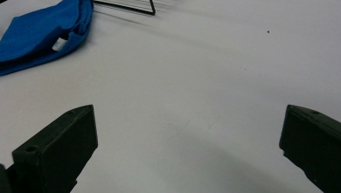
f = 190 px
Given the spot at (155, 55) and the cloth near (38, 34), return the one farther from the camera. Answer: cloth near (38, 34)
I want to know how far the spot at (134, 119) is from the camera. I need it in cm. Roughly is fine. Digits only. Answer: 18
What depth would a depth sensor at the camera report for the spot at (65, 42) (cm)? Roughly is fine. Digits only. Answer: 27
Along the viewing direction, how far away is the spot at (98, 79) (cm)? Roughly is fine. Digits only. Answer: 22
